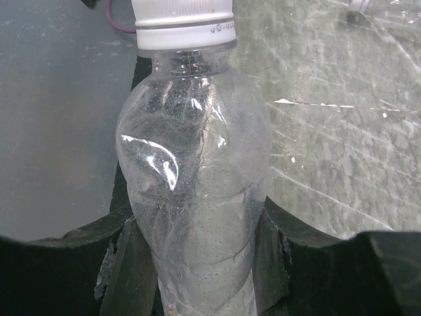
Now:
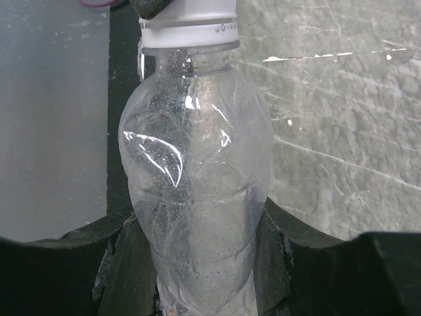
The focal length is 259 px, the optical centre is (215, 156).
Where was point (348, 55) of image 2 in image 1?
[350, 108]
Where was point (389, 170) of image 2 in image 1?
[378, 215]
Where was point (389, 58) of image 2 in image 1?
[384, 116]
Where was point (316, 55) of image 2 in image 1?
[322, 104]
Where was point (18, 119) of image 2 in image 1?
[35, 120]
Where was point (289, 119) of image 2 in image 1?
[293, 157]
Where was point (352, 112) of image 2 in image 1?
[349, 159]
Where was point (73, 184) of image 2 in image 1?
[78, 190]
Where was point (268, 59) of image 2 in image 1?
[279, 101]
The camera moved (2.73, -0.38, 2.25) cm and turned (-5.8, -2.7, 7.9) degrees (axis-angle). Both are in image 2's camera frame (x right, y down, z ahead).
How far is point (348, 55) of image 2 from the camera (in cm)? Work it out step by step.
Same point in image 1: (350, 108)
Lens distortion: small
Without the rotation = (350, 108) rotated by (5.8, 2.7, -7.9) degrees = (360, 58)
Disparity in x = 360 - 348 = 12 px
Pixels from centre = 360 - 215 = 145 px
Depth = (focal length * move right - pixels from centre * move ahead) / disparity = (259 * 2.73 - 145 * 2.25) / 12 = (707.07 - 326.25) / 12 = 380.82 / 12 = 31.7 cm
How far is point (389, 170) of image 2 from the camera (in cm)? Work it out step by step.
Same point in image 1: (378, 215)
Lens distortion: small
Without the rotation = (378, 215) rotated by (5.8, 2.7, -7.9) degrees = (398, 165)
Disparity in x = 398 - 389 = 9 px, too small to triangulate
Depth ~ 30.4 cm
